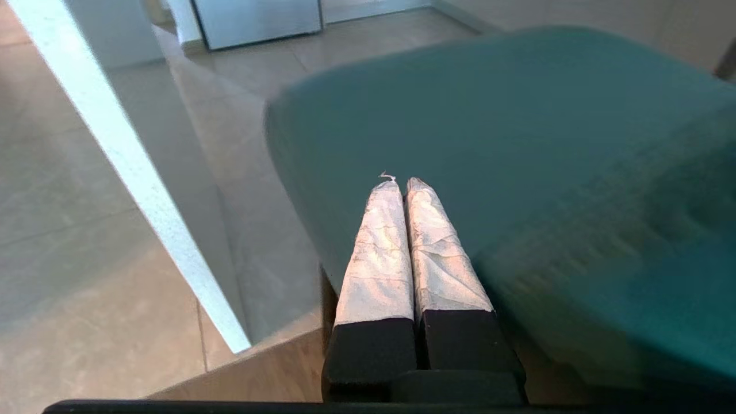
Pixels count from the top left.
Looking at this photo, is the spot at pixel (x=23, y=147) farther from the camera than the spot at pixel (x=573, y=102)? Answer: Yes
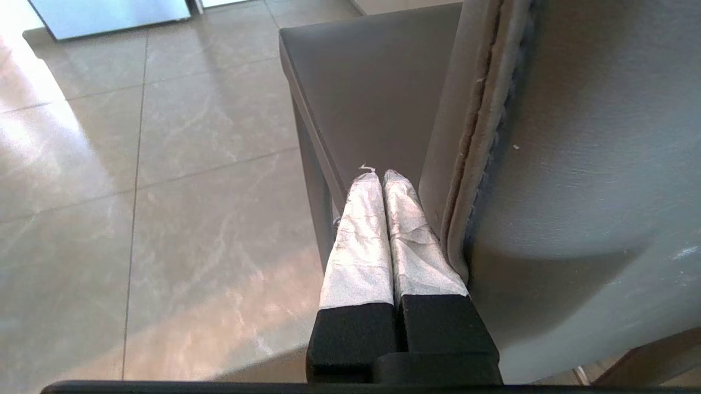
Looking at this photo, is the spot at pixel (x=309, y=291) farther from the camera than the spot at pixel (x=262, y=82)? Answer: No
